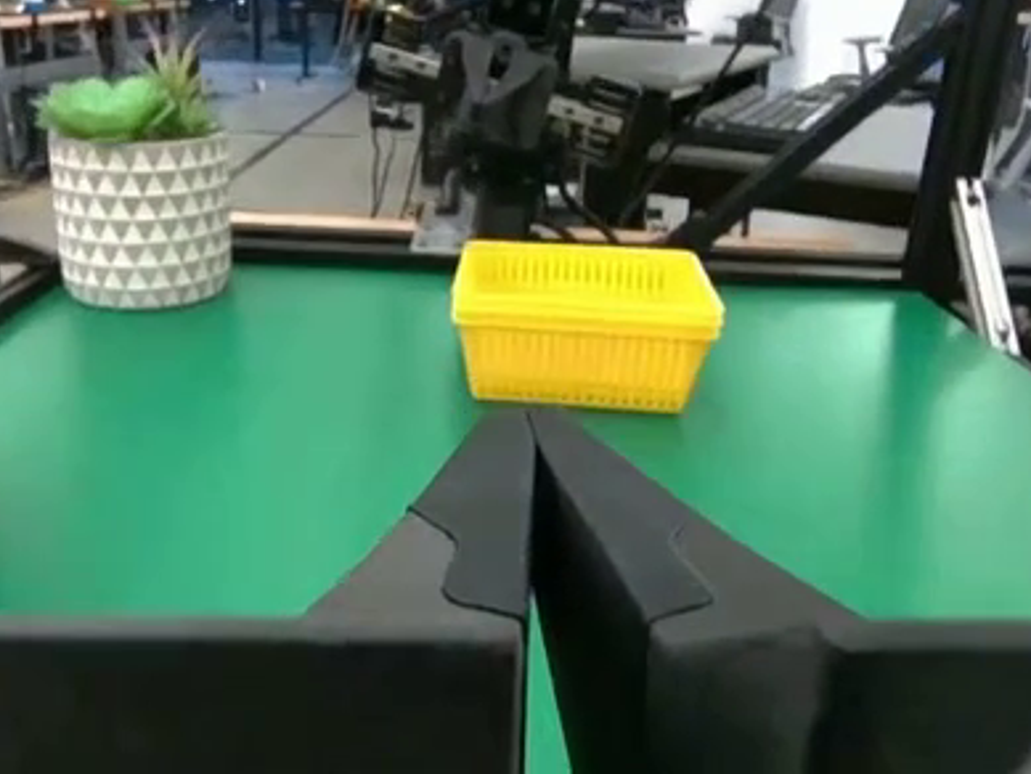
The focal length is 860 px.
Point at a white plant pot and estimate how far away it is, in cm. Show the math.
Position in the image: (136, 192)
Edges: (56, 221), (229, 221)
Size in pixels = 229 - 56 = 173 px
True size: about 12.6 cm
Depth = focal length * true size / size in pixels = 860 * 12.6 / 173 = 62.6 cm
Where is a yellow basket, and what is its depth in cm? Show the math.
Position in the image: (589, 322)
Edges: (455, 319), (717, 333)
Size in pixels = sqrt((717 - 455)^2 + (333 - 319)^2) = 262 px
True size: about 14.9 cm
Depth = focal length * true size / size in pixels = 860 * 14.9 / 262 = 48.9 cm
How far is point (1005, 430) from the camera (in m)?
0.508
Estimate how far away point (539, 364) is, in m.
0.508
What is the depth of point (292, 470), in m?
0.449
